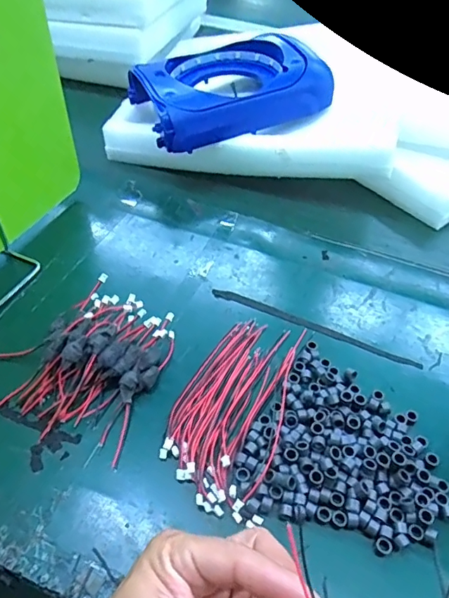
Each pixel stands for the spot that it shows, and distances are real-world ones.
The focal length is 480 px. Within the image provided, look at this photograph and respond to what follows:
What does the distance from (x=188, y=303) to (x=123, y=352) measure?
9.0 centimetres

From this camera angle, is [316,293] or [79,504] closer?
[79,504]

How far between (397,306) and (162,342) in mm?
229

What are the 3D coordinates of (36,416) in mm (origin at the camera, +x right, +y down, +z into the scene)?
(-146, 92, 373)

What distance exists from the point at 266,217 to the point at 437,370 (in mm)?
244

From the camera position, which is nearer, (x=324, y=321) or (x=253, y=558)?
(x=253, y=558)

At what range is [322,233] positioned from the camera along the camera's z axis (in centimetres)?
53.5

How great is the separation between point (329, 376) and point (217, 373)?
0.306 feet

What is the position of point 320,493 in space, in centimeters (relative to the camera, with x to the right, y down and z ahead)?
(6.7, 13.7, 33.6)

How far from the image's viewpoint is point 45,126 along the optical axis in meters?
0.480

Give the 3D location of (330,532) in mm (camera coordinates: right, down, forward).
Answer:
(73, 161, 331)

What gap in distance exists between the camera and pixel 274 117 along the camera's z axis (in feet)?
1.848

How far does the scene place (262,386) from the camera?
0.400 m

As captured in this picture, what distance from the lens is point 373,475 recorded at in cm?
34.3

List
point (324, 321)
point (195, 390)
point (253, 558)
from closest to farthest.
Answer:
point (253, 558) < point (195, 390) < point (324, 321)

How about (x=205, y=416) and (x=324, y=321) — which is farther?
(x=324, y=321)

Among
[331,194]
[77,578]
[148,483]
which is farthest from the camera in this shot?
[331,194]

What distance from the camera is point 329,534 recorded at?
329 millimetres

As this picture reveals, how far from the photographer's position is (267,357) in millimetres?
420

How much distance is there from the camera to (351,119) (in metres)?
0.576

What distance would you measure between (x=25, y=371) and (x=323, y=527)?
0.258 metres

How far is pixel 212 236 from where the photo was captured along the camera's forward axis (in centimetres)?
52.1

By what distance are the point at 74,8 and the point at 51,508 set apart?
1.931 ft
